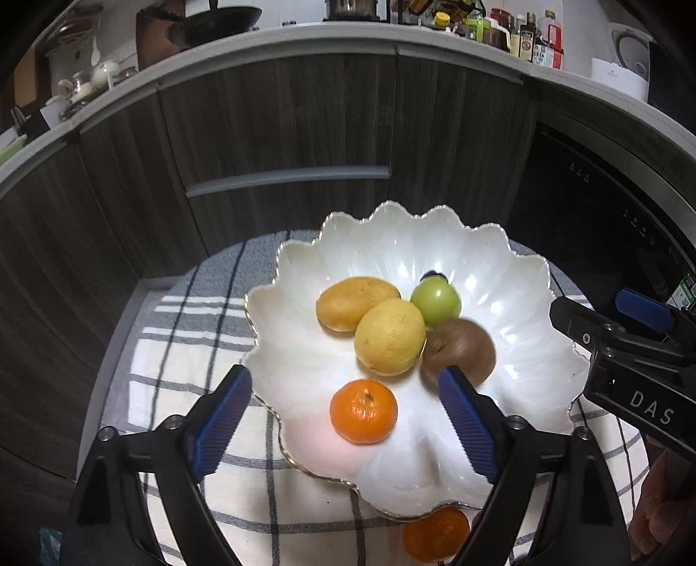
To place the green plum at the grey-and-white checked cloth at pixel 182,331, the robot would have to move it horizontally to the left in the image.
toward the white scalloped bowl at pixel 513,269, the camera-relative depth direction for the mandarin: farther
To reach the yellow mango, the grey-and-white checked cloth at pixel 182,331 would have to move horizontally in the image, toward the right.
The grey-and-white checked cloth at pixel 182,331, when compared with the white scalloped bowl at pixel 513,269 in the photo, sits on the left.
